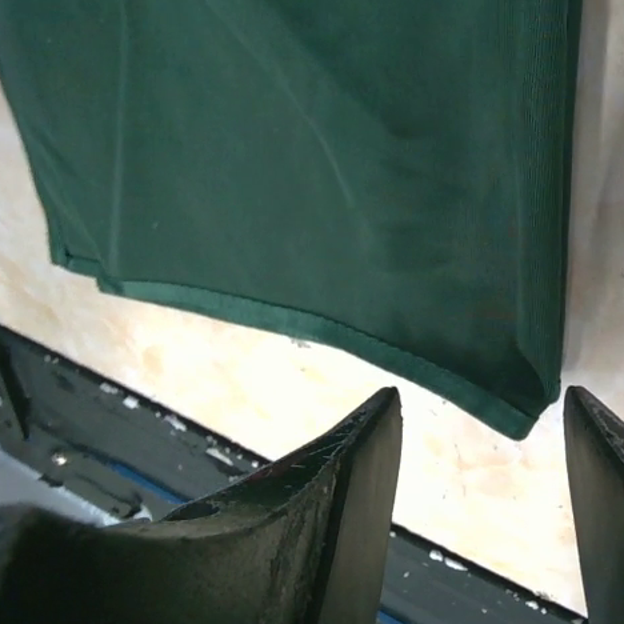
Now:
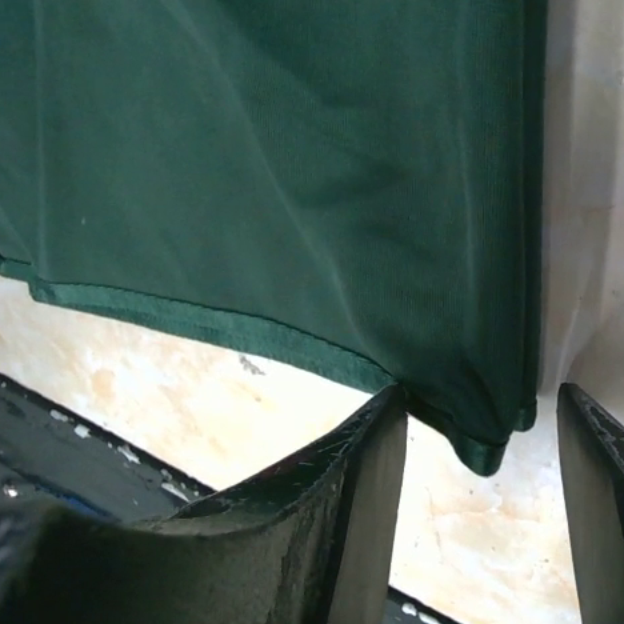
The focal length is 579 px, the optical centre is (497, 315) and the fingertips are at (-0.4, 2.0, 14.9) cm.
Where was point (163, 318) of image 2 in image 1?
[224, 312]
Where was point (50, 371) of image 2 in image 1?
[101, 346]
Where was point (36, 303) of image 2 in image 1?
[100, 293]
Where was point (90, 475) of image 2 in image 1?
[136, 443]
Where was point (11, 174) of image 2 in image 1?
[88, 182]
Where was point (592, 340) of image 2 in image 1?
[605, 314]
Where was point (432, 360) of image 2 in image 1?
[476, 351]
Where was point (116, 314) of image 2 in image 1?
[178, 305]
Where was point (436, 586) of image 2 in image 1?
[461, 533]
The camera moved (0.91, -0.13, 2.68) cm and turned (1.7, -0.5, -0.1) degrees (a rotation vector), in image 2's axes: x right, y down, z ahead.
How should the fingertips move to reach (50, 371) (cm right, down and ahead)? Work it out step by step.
Match in image 1: (101, 346)
Lens distortion: small
Without the rotation = (101, 346) rotated by (-1.7, 0.5, 0.1) degrees = (108, 362)
Parallax in x = 108 - 50 = 58 px
Pixels from centre = 108 - 497 = -389 px
Depth = (focal length × move right - pixels from centre × move ahead) / parallax = (579 × 0.91 - (-389) × 2.68) / 58 = (526.89 - (-1042.52)) / 58 = 1569.41 / 58 = 27.1 cm
Right of the camera ≈ -21.3 cm
Down from the camera ≈ 2.6 cm
Offset = (right, down, depth) - fingertips = (-21.3, 2.6, 27.1) - (-0.4, 2.0, 14.9) = (-20.9, 0.6, 12.2) cm
Between the fingers? no
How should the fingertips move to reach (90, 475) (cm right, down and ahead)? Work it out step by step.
Match in image 1: (136, 443)
Lens distortion: small
Without the rotation = (136, 443) rotated by (-1.7, 0.5, 0.1) degrees = (140, 460)
Parallax in x = 140 - 90 = 50 px
Pixels from centre = 140 - 497 = -357 px
Depth = (focal length × move right - pixels from centre × move ahead) / parallax = (579 × 0.91 - (-357) × 2.68) / 50 = (526.89 - (-956.76)) / 50 = 1483.65 / 50 = 29.7 cm
Right of the camera ≈ -21.3 cm
Down from the camera ≈ 8.3 cm
Offset = (right, down, depth) - fingertips = (-21.3, 8.3, 29.7) - (-0.4, 2.0, 14.9) = (-20.9, 6.3, 14.8) cm
Between the fingers? no
